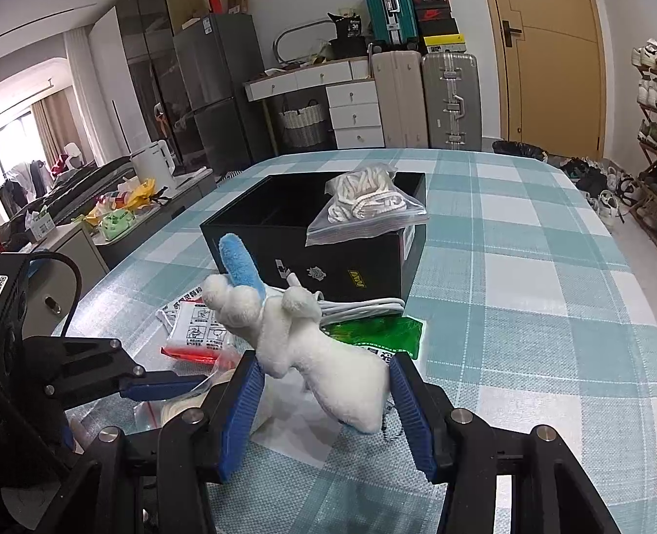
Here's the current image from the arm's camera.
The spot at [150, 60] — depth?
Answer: The spot at [150, 60] sits about 1.989 meters away.
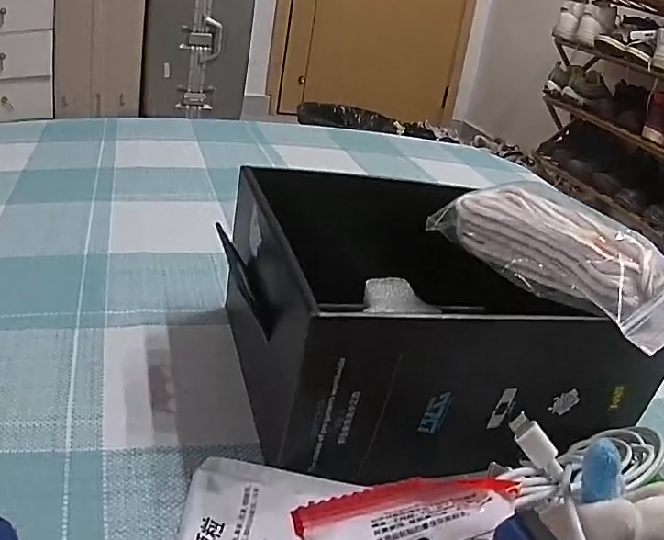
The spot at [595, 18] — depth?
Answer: The spot at [595, 18] sits about 1.496 meters away.
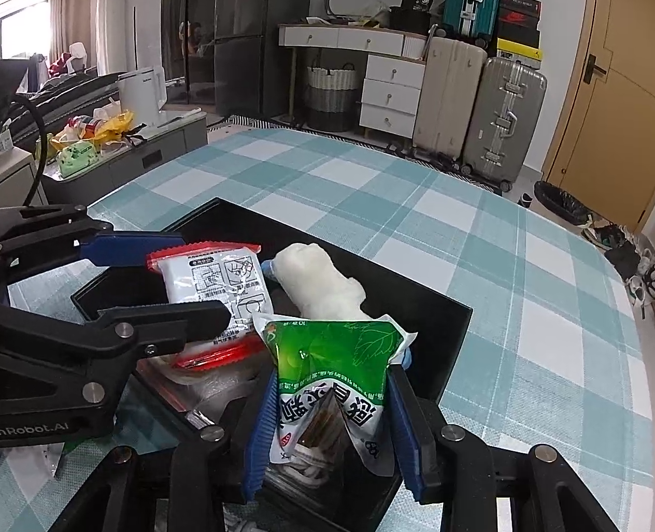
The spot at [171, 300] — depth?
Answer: The spot at [171, 300] sits about 0.134 meters away.
